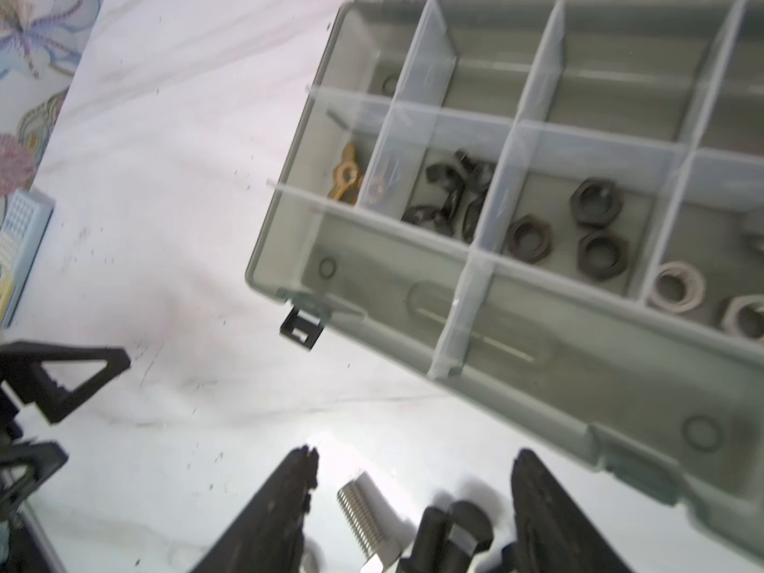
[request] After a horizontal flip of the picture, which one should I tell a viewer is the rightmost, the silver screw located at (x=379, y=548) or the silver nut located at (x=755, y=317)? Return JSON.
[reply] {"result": "the silver screw"}
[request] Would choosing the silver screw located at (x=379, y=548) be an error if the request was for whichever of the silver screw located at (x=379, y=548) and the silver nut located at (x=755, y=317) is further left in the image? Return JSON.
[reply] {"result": "no"}
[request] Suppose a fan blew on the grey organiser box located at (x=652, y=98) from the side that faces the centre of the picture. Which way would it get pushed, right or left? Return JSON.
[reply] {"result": "right"}
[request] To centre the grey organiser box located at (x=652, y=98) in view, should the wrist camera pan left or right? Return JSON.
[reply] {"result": "right"}
